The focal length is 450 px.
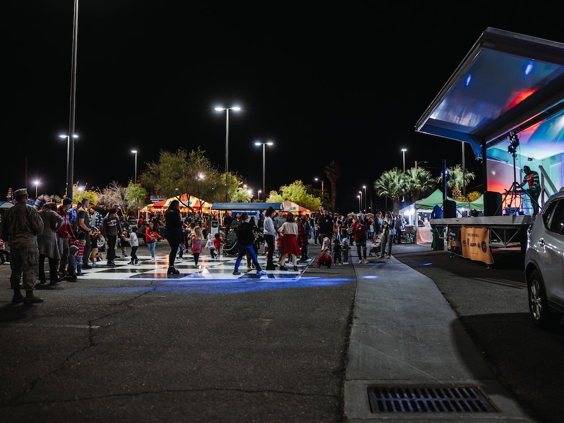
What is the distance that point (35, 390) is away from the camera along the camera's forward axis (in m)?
3.54

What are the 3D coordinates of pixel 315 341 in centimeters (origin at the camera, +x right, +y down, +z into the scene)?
(37, 146, 505)

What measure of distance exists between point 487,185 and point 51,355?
13.7 meters

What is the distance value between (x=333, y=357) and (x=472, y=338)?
1.79 meters

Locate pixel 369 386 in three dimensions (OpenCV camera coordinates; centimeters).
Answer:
(73, 146, 374)

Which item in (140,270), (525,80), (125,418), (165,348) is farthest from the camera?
(140,270)

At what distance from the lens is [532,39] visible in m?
8.38

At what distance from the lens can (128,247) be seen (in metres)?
24.8

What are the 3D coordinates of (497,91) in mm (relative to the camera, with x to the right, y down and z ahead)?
(5483, -3045, 11364)

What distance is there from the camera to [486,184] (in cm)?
1453

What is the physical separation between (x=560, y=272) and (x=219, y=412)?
3750 mm

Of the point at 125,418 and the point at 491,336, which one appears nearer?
the point at 125,418

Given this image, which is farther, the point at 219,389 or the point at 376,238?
the point at 376,238

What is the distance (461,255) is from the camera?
14748 mm

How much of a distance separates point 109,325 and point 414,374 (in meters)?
3.77

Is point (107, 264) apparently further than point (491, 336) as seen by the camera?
Yes

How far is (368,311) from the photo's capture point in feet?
21.9

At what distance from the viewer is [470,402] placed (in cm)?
340

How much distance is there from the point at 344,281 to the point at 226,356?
5899 millimetres

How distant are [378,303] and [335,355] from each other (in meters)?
2.95

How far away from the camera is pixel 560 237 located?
4838mm

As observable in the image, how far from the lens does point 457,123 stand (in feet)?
48.8

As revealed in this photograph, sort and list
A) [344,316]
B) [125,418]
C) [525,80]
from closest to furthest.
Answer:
[125,418] < [344,316] < [525,80]
